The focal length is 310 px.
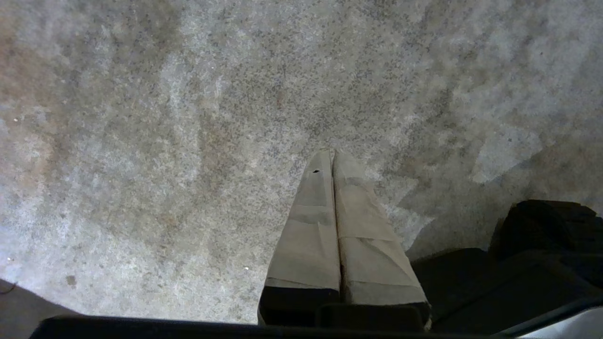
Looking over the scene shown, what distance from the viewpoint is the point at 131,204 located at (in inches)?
20.07

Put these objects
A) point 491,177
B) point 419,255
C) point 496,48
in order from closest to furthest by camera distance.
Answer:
1. point 496,48
2. point 491,177
3. point 419,255

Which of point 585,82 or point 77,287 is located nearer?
point 585,82

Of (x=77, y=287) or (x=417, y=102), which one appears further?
(x=77, y=287)

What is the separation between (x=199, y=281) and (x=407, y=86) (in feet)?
1.576

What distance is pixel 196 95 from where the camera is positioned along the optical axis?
0.445m

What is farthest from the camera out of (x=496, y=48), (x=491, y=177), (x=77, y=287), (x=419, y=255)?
(x=77, y=287)

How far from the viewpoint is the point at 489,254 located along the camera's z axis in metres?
0.510

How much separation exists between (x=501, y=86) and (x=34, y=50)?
0.661 meters

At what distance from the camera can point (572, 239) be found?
1.193 feet

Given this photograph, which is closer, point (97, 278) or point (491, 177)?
point (491, 177)

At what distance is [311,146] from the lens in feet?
1.522

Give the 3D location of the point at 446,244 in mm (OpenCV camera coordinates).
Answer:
(244, 118, 512)

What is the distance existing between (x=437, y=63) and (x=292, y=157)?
244 mm

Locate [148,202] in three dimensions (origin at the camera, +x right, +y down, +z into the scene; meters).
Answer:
(-0.255, 0.047, 0.508)

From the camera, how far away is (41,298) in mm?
592

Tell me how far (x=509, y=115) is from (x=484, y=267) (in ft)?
0.725

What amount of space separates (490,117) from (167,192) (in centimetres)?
50.9

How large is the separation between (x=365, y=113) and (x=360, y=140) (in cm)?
4.1

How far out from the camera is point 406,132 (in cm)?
45.1

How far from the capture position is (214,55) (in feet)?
1.395

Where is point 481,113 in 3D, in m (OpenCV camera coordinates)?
(0.258, -0.087, 0.437)

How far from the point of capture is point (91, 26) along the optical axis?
419mm
